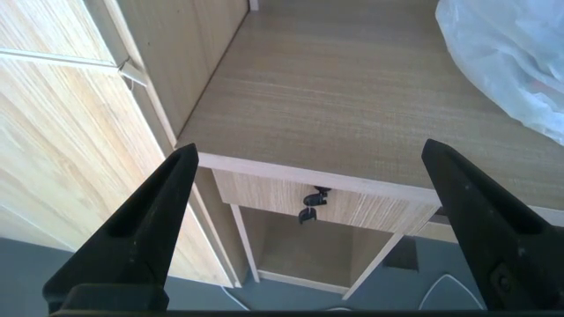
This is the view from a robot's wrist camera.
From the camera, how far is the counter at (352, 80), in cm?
39.2 cm, roughly.
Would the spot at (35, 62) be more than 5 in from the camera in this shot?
Yes.
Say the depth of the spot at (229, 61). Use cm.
40.8 cm or so.
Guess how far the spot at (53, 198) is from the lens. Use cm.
Roughly 47.7 cm.
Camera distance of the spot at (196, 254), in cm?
That's 59.7 cm.
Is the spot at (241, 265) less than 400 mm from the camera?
No.
